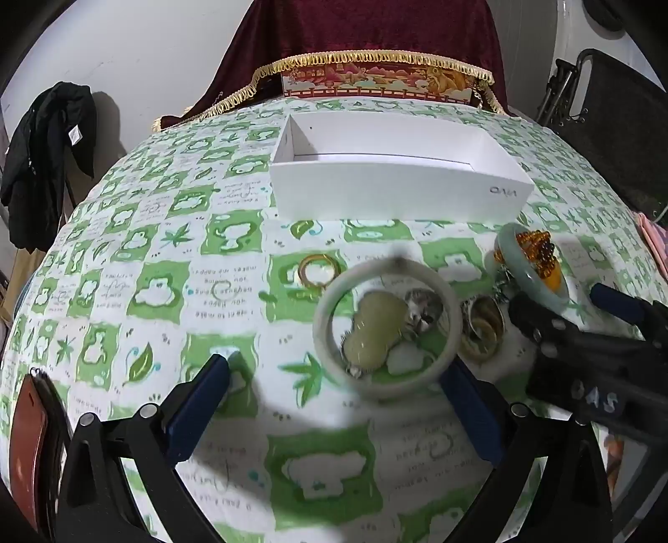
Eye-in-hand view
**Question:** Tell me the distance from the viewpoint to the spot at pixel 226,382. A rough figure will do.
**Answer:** ~10 cm.

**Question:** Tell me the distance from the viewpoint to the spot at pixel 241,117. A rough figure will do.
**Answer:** ~33 cm.

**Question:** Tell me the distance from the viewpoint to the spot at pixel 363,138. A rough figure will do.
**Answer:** ~21 cm.

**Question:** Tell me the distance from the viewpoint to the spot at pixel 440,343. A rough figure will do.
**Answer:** ~12 cm.

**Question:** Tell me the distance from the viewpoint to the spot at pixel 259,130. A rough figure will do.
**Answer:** ~28 cm.

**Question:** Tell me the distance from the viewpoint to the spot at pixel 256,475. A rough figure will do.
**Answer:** ~8 cm.

